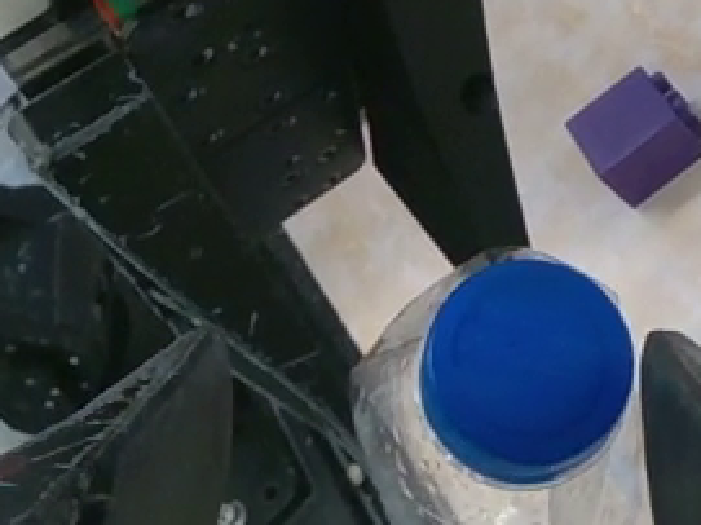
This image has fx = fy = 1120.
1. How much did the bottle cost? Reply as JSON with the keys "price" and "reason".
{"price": null, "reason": "The photo does not show what the bottle cost."}
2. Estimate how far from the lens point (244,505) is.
I'd estimate 50.6 centimetres.
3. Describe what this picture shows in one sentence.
A clear bottle with a blue cap sits between dark gripper fingers, with black equipment on the left and a purple toy brick on a pale surface at the upper right.
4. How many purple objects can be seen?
There is one purple object.
